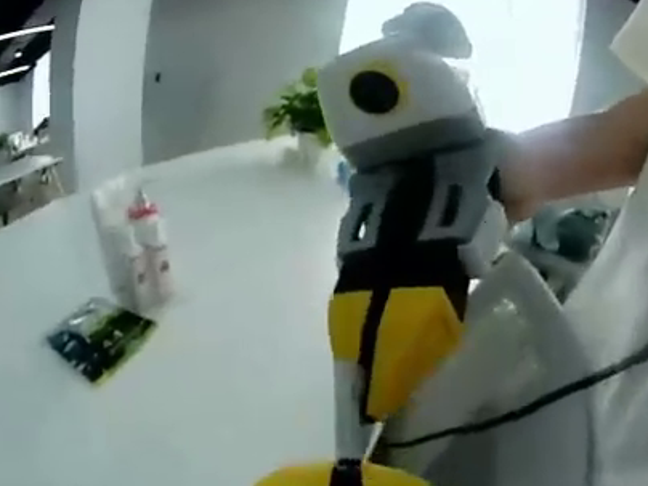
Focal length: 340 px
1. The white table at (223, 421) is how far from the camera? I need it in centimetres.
27.9 cm
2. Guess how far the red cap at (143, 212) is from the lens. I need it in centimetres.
41.1 cm
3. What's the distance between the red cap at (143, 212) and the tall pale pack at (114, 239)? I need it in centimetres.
5.6 cm
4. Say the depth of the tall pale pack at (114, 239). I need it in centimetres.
37.2 cm
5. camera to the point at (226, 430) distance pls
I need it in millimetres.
271 mm
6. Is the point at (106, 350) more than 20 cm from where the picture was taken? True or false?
true
